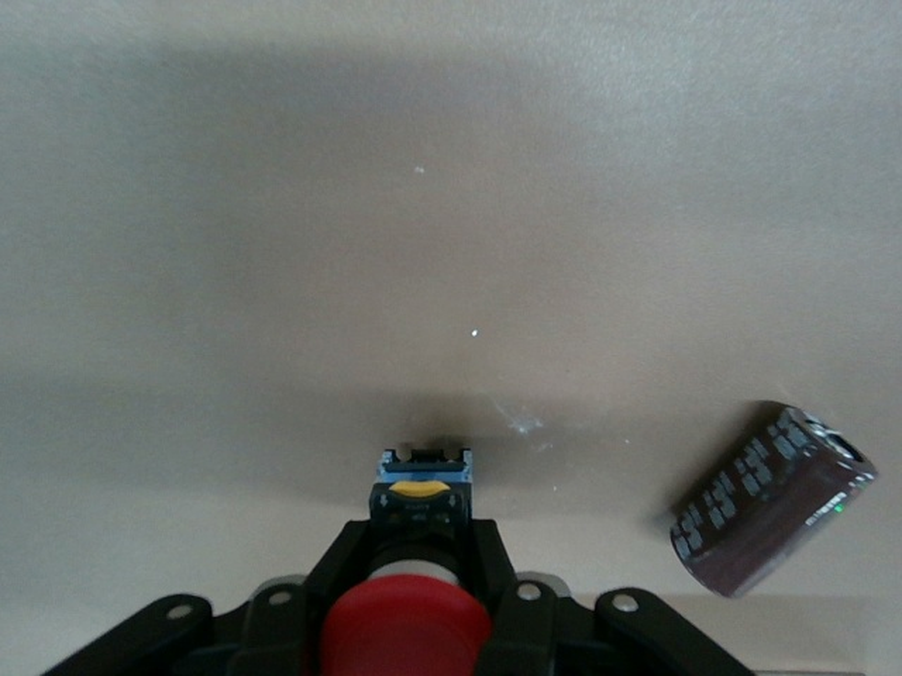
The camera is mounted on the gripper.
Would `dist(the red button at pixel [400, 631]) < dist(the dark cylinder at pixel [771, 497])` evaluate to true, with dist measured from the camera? yes
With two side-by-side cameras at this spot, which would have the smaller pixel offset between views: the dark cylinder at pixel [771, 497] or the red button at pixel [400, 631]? the dark cylinder
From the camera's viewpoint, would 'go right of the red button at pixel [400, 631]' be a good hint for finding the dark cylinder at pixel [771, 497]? yes
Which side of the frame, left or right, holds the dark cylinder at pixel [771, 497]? right
